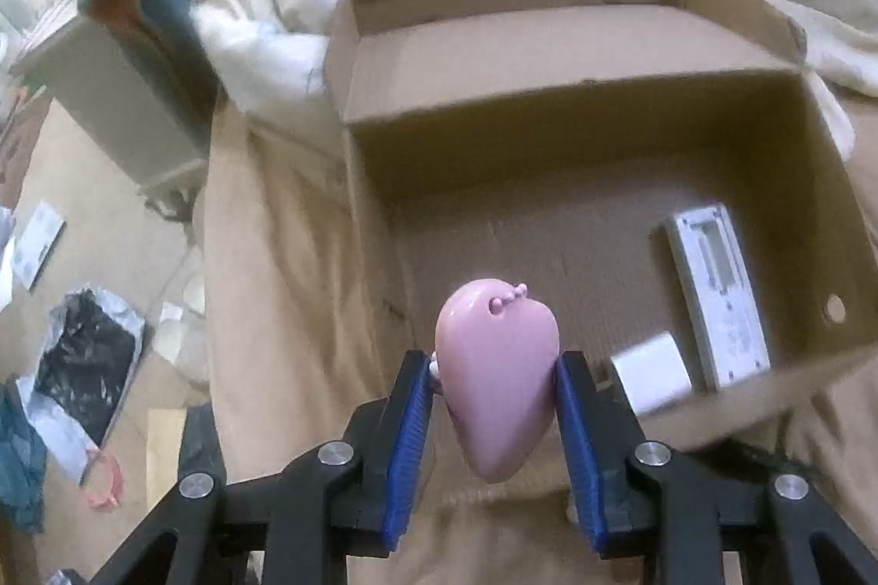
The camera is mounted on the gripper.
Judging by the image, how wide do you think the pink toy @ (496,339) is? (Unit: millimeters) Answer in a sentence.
A grasp on the pink toy @ (496,339) requires a jaw opening of about 27 millimeters.
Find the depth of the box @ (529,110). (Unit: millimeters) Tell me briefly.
The camera is separated from the box @ (529,110) by 245 millimeters.
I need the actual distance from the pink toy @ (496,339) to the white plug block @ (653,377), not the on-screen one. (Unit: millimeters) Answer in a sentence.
Measured point to point, the pink toy @ (496,339) and the white plug block @ (653,377) are 200 millimeters apart.
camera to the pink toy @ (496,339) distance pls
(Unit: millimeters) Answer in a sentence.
The pink toy @ (496,339) lies at roughly 104 millimeters from the camera.
